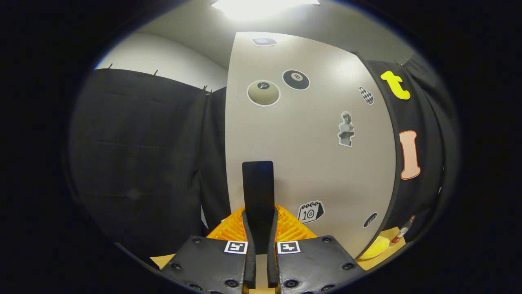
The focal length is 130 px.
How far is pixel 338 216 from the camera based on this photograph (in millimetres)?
172

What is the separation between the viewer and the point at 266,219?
120 mm

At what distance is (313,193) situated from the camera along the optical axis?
0.167 metres

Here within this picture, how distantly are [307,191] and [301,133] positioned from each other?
0.291 feet

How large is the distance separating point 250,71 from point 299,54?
0.116 metres

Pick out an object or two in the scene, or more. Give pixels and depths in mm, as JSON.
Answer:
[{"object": "door", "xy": [310, 134], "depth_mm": 171}]

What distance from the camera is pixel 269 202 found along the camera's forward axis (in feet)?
0.401

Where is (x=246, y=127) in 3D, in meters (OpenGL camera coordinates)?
(-0.022, 0.035, -0.160)

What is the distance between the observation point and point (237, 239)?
0.242 ft

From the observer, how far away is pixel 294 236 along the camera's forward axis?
76 millimetres

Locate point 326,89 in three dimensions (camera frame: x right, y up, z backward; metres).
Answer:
(0.104, 0.119, -0.181)

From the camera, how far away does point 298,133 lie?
0.169 meters

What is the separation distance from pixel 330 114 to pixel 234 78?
0.155 m

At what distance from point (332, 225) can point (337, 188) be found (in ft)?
0.257

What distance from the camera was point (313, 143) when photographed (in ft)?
0.560
